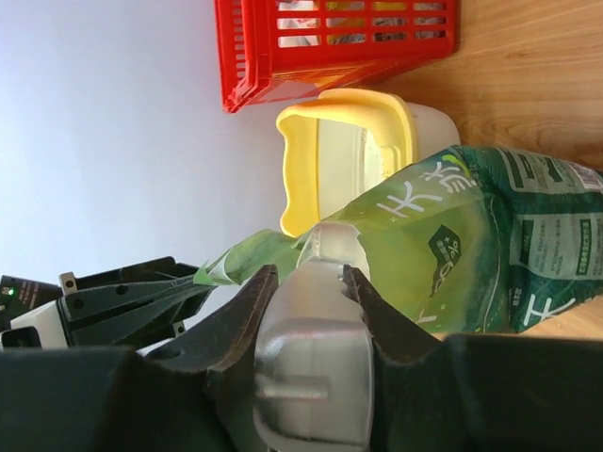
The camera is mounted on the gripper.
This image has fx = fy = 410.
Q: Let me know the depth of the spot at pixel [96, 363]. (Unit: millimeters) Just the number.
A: 34
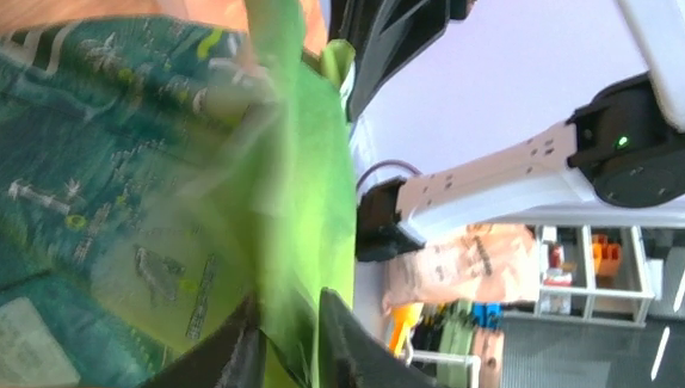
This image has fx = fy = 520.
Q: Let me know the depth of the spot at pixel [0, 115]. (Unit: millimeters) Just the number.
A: 197
